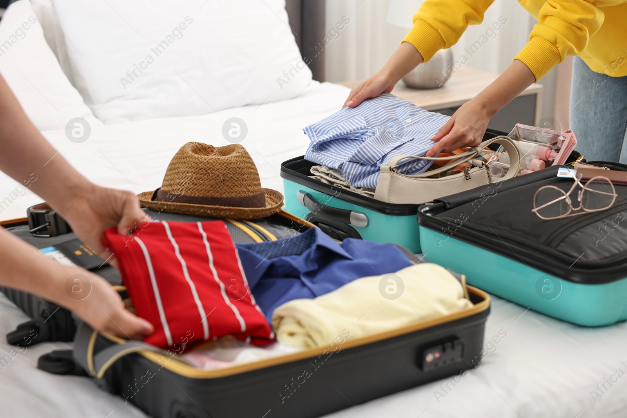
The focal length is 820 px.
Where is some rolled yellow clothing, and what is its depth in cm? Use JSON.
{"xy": [370, 306], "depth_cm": 109.1}
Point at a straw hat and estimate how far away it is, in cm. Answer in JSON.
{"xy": [212, 185], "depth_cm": 136.1}
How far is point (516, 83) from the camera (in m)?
1.55
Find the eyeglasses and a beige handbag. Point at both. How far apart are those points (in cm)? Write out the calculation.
Eyeglasses: at (586, 198), depth ≈ 134.3 cm
Beige handbag: at (442, 185), depth ≈ 145.6 cm
Gap across the image ≈ 21.8 cm
Depth gap = 145.6 - 134.3 = 11.3 cm
Straight-line distance = √(gap across the image² + depth gap²) = √(21.8² + 11.3²) = 24.6 cm
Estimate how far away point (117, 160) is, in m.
1.98
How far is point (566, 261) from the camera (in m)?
1.19
